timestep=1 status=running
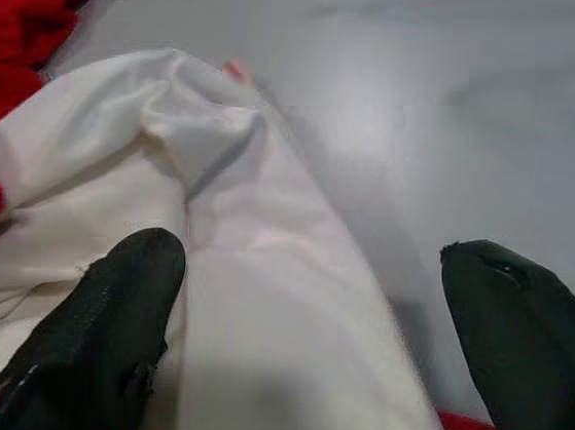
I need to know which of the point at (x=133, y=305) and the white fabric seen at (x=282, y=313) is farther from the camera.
The white fabric seen at (x=282, y=313), I'd say.

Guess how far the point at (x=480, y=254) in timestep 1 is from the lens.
8.8 centimetres from the camera.

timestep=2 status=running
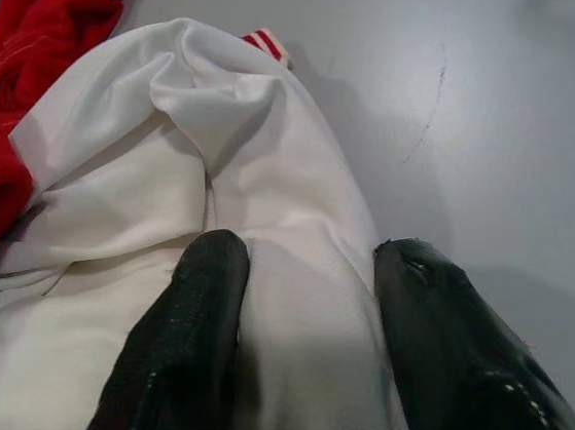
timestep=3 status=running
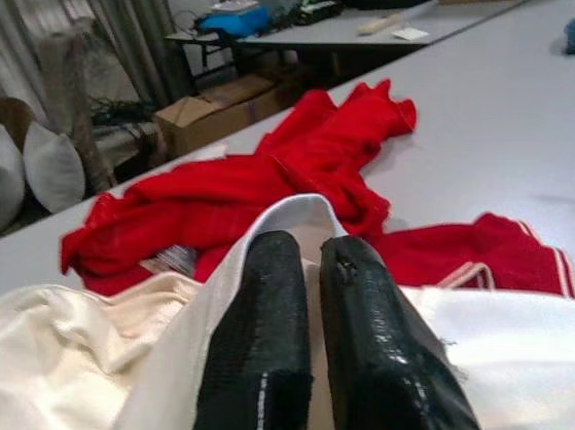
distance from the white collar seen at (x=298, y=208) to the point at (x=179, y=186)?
Just about 18.8 centimetres.

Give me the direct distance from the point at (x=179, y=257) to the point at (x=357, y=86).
45.5 centimetres or so.

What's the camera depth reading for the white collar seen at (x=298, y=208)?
That's 11.1 centimetres.

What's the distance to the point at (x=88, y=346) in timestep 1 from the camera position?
About 6.0 centimetres.

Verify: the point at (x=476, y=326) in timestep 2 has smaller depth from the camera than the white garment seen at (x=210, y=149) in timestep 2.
yes

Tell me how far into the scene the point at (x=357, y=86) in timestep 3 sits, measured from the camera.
It's about 63.5 centimetres away.

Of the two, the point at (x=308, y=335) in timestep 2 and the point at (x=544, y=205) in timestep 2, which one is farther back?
Farther: the point at (x=544, y=205) in timestep 2

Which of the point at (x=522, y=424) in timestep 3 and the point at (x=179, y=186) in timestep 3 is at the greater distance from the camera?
It's the point at (x=179, y=186) in timestep 3.

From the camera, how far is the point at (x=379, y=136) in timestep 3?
48.4 centimetres.

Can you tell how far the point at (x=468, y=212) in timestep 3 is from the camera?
It's 37.4 centimetres away.

